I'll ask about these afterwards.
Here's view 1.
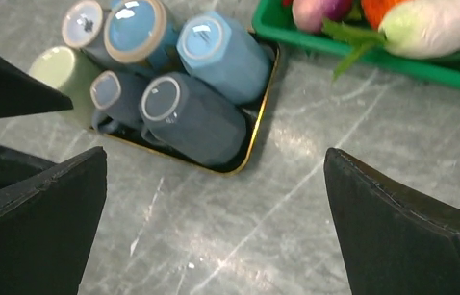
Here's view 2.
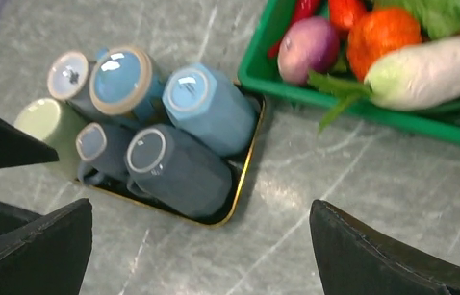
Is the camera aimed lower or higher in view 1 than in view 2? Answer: lower
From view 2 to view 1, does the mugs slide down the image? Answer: no
